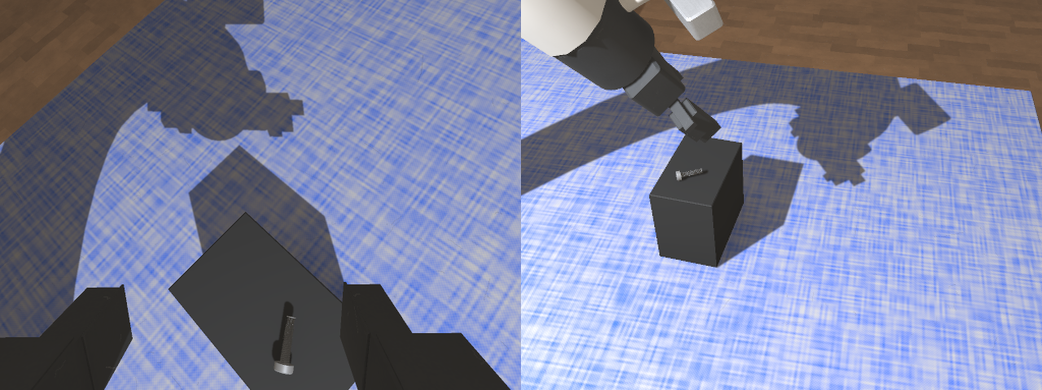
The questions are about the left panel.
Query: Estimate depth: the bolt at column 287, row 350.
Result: 15.1 centimetres
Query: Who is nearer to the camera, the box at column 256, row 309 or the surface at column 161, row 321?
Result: The box at column 256, row 309
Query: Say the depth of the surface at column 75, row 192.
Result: 32.0 centimetres
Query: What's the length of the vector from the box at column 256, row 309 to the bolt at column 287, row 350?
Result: 2.6 centimetres
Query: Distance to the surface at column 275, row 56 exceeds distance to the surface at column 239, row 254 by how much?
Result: 16.8 centimetres
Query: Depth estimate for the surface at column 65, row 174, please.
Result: 33.0 centimetres
